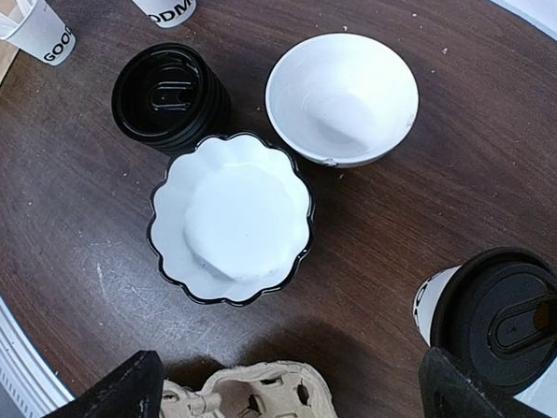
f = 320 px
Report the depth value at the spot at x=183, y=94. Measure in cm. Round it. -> 25cm
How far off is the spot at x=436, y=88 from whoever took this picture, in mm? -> 275mm
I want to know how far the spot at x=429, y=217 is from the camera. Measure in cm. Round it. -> 26cm
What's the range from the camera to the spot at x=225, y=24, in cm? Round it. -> 33cm
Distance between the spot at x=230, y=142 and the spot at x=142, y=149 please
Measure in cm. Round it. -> 13cm
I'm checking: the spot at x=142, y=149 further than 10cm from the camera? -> Yep
